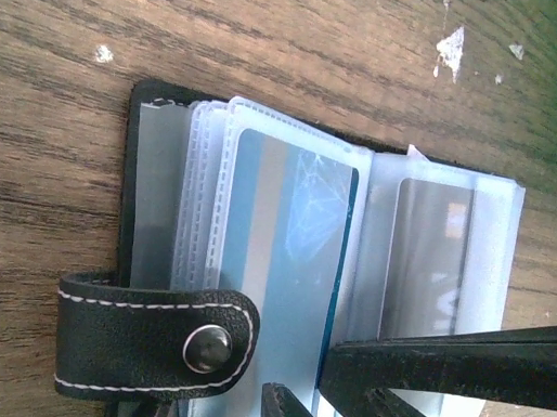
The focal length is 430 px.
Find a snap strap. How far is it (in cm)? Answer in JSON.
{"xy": [130, 343], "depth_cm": 7.7}
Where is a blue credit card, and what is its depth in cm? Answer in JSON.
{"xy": [292, 194], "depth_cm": 10.1}
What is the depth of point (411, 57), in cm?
13.6
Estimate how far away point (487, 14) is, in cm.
15.2
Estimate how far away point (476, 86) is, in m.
0.155
